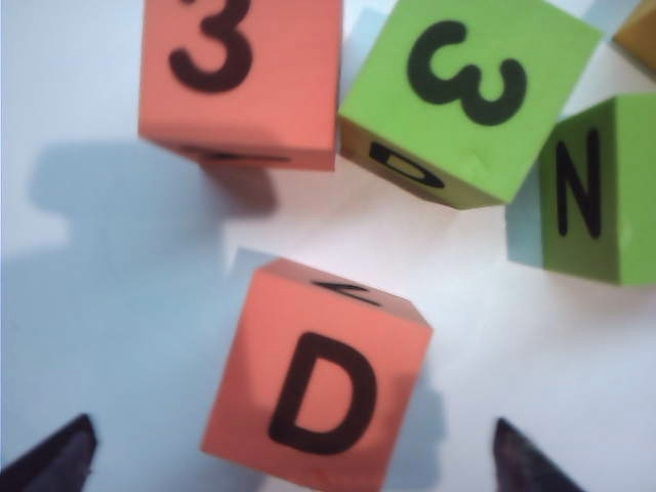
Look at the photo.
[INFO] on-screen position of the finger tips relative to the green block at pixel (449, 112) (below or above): Below
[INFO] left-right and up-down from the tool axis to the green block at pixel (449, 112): Right: 1.5 inches / up: 2.0 inches
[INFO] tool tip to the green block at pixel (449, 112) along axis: 2.2 inches
